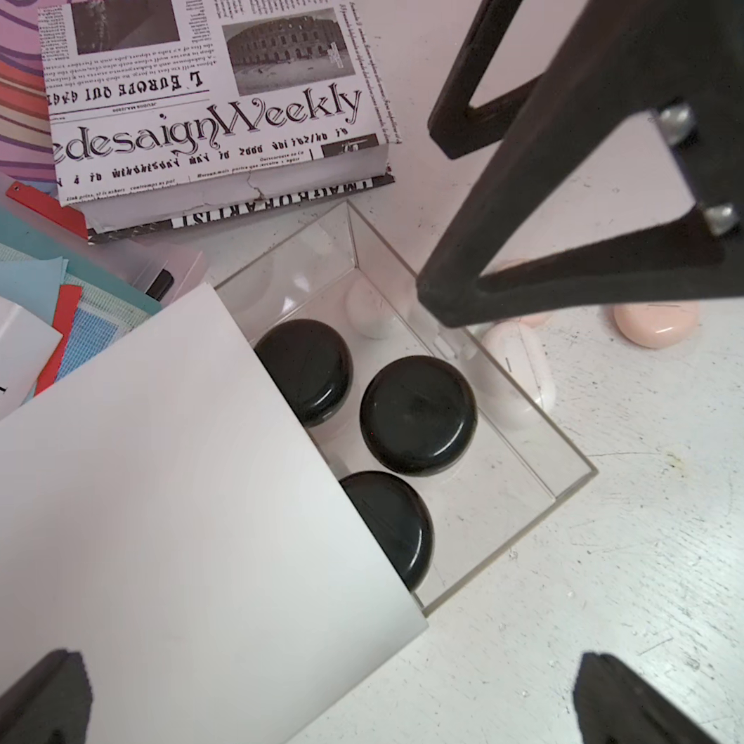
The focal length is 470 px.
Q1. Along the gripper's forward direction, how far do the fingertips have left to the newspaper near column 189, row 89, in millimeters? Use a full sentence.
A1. Counting only the direction the gripper points, the newspaper near column 189, row 89 is ahead of the jaw tips by 366 millimeters.

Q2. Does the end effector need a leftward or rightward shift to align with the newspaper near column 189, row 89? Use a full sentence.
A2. The newspaper near column 189, row 89 is positioned to the gripper's left.

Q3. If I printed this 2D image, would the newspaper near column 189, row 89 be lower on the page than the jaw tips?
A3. No.

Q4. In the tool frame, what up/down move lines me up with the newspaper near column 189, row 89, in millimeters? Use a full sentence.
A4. The TCP, moving up or down in gripper coordinates to center on the newspaper near column 189, row 89, needs to go 132 millimeters up.

